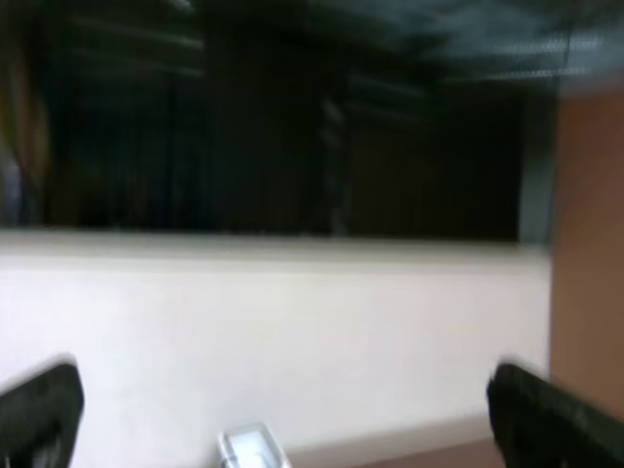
[request] Give me the range from the camera to the spot at pixel 546,345. Measure in metres. Answer in JSON.
[reply] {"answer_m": 1.063}
[request] Give me the range from the camera to the spot at pixel 414,65. Measure in metres. Answer in JSON.
[reply] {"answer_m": 0.805}
[request] Give me the range from the camera to the spot at pixel 230,72. Measure in metres. Answer in JSON.
[reply] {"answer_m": 0.626}
[request] Give me the range from the camera to the spot at pixel 109,278. Measure in metres. Answer in JSON.
[reply] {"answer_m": 0.560}
[request] Give me the range from the camera to the spot at pixel 411,323. Measure in metres. Answer in JSON.
[reply] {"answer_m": 0.852}
